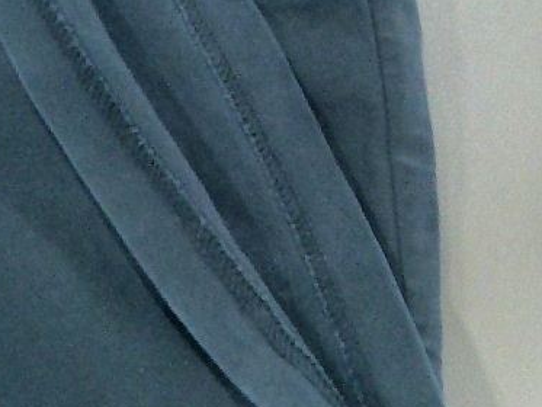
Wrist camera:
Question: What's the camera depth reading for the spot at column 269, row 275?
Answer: Maybe 19.2 centimetres.

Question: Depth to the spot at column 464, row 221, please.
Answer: About 20.4 centimetres from the camera.

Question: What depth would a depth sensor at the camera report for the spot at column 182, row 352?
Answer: The spot at column 182, row 352 sits about 19.2 centimetres away.

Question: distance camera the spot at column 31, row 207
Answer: Approximately 18.9 centimetres.

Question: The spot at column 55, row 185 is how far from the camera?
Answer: Maybe 19.0 centimetres.

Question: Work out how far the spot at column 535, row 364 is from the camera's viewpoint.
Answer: The depth is 20.3 centimetres.

